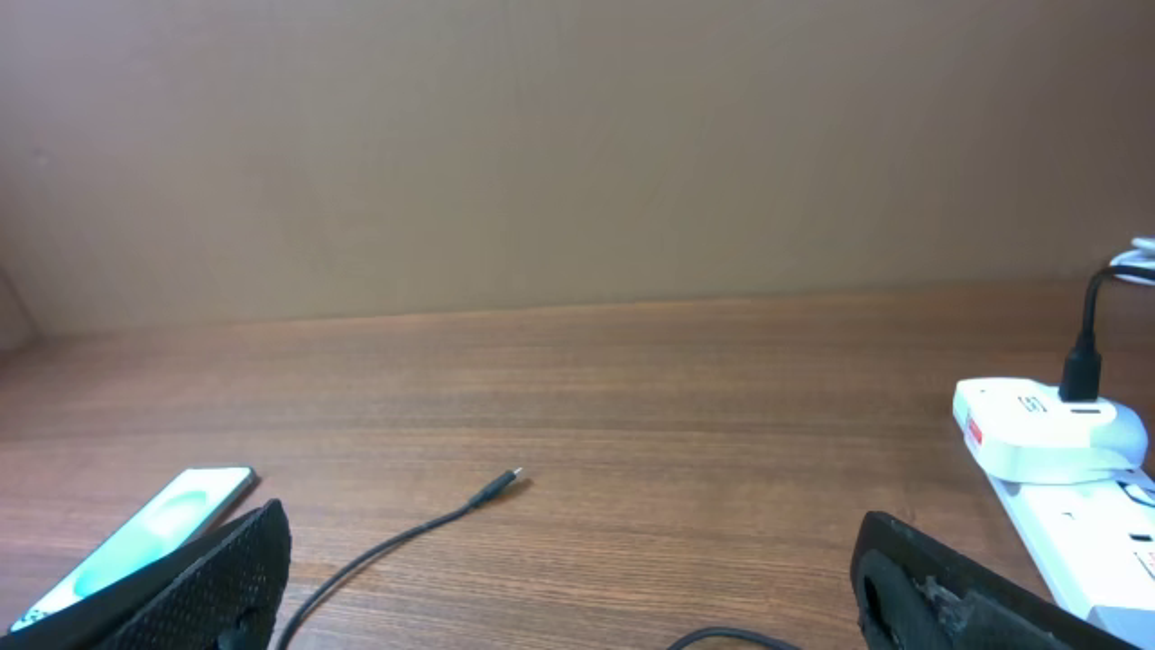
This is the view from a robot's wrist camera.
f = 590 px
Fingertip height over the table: 186 millimeters
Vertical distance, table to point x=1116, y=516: 26 millimeters
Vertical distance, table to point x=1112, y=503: 25 millimeters
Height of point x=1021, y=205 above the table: 72 millimeters
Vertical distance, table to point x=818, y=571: 0 millimeters
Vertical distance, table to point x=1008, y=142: 129 millimeters
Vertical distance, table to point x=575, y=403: 0 millimeters
